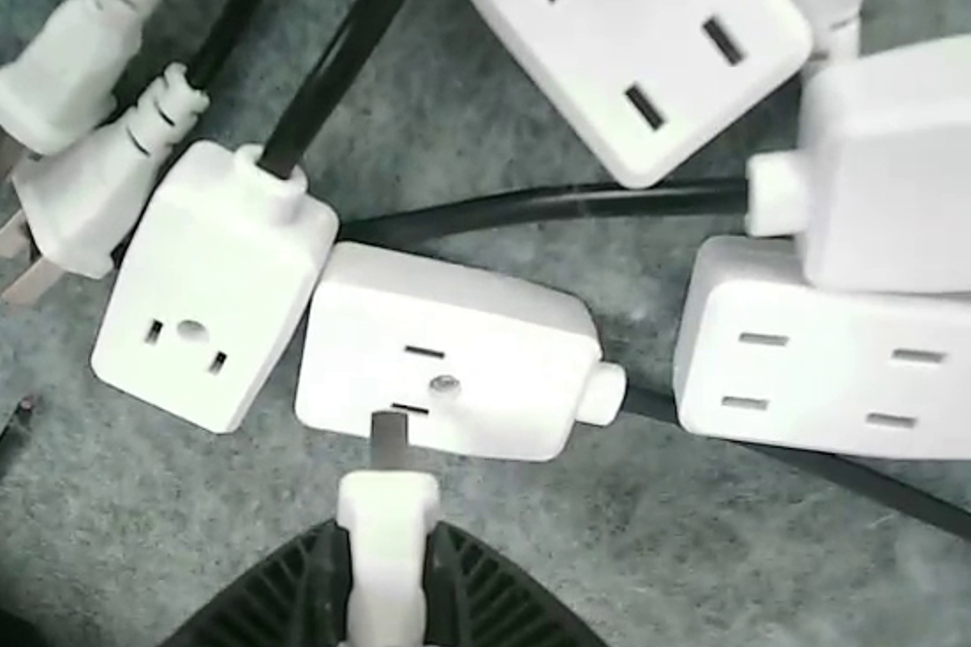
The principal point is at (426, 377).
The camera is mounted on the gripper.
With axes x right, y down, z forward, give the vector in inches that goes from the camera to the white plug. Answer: (-0.2, 0.8, 4.8)
